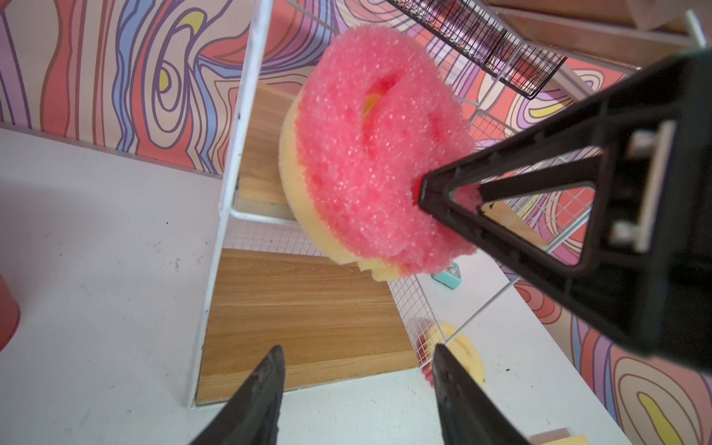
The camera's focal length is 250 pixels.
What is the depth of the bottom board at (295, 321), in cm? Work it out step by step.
Real size ≈ 18.6 cm
Opposite edges: (284, 254), (307, 385)
Apparent size = √((307 - 284)² + (385 - 254)²) = 133 px
Depth = focal length · real size / apparent size = 250 · 18.6 / 133 = 35.0 cm
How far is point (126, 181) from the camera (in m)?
0.401
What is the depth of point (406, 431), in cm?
31.6
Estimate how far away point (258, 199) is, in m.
0.126
